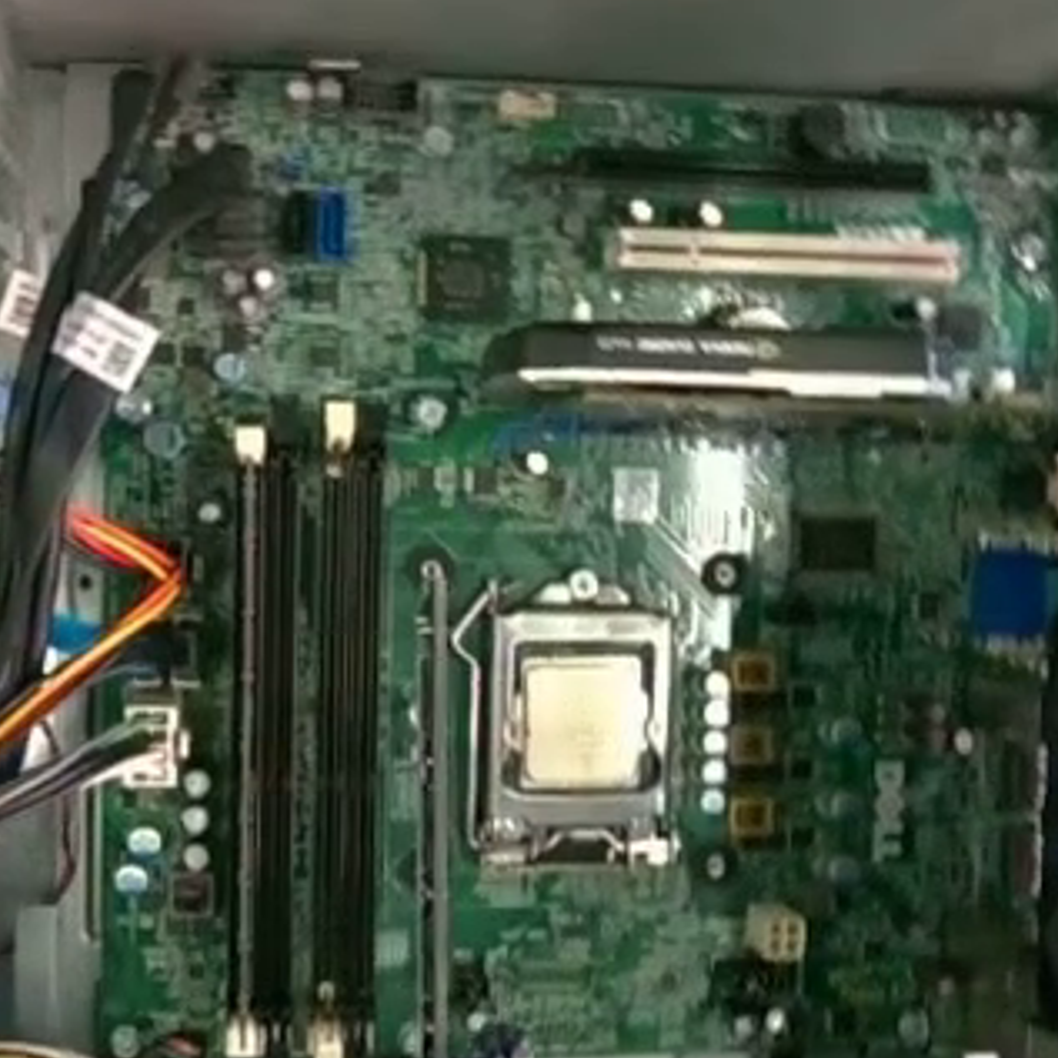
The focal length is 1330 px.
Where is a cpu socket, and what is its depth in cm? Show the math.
Pixel: (582, 675)
Edges: (575, 605), (575, 862)
Span in the image = 862 - 605 = 257 px
Real span ≈ 6.5 cm
Distance = focal length * real span / span in the image = 1330 * 6.5 / 257 = 33.6 cm
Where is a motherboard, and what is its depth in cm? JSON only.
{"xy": [765, 585], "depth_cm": 33.6}
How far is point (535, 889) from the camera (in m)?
0.34
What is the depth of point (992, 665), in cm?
34.0
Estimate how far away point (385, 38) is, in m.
0.30
